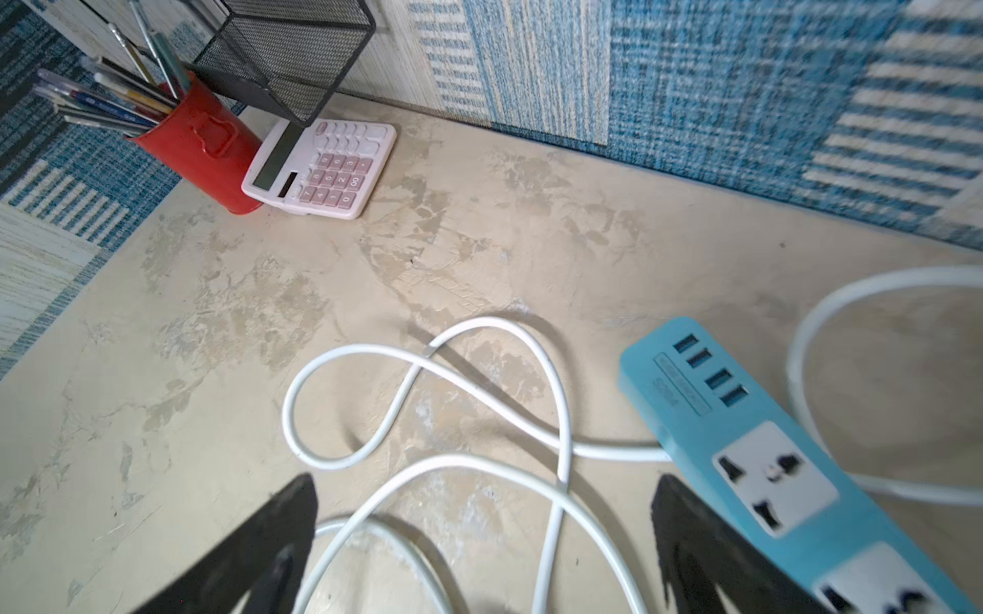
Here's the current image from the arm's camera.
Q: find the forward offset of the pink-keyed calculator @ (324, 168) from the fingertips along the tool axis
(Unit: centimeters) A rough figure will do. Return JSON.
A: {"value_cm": 34}
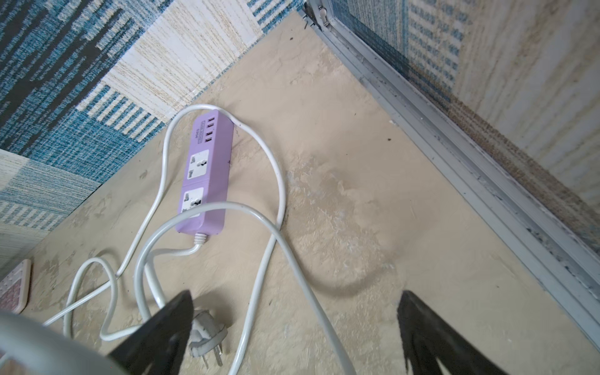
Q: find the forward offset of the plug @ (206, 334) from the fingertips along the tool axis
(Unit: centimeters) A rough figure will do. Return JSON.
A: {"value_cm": 5}
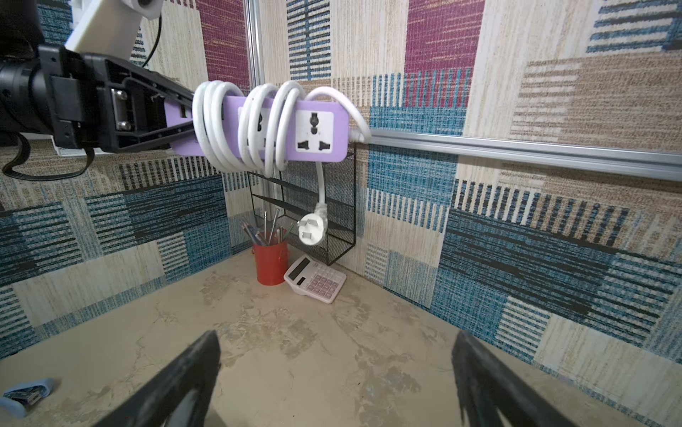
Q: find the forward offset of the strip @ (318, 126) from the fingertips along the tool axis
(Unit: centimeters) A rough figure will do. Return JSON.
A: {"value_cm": 16}
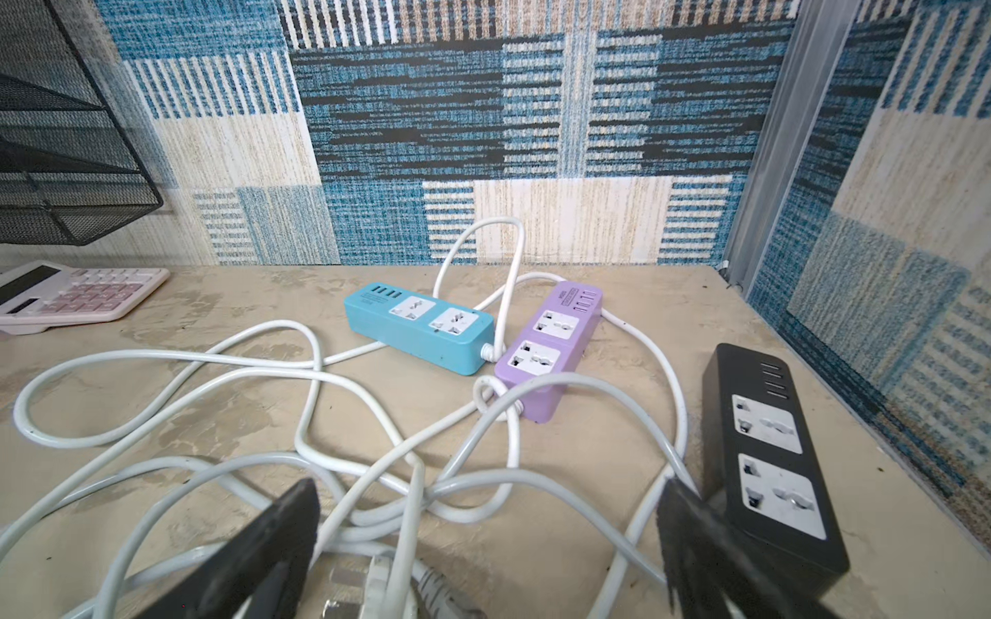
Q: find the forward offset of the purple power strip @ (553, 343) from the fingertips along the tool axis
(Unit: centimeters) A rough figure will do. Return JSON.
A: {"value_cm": 19}
